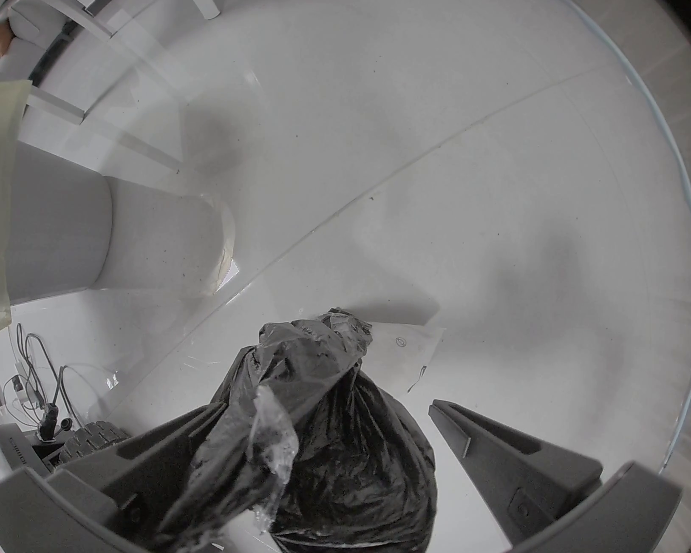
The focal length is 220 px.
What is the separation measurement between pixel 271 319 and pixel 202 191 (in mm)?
162

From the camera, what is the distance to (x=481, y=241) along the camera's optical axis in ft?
0.662

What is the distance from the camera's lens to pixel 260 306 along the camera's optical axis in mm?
209

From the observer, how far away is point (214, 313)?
0.690ft

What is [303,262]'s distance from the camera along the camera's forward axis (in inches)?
8.19

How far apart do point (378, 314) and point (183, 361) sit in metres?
0.234

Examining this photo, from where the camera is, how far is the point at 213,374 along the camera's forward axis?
8.22 inches

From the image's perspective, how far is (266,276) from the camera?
0.687 ft

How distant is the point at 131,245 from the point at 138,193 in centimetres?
6.6

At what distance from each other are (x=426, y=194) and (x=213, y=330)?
261 millimetres

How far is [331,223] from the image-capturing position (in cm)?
20.7

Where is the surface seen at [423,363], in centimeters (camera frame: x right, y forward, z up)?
(7.7, 19.8, -8.2)

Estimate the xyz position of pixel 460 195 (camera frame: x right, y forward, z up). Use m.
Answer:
(0.113, 0.202, 0.080)

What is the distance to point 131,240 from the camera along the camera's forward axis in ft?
0.640

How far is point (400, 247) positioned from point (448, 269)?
0.169 ft

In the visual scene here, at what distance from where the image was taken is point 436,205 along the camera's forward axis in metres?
0.203

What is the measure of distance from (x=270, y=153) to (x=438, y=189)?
6.79 inches

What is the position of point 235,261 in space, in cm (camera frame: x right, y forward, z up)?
(-11.2, 21.0, 1.7)
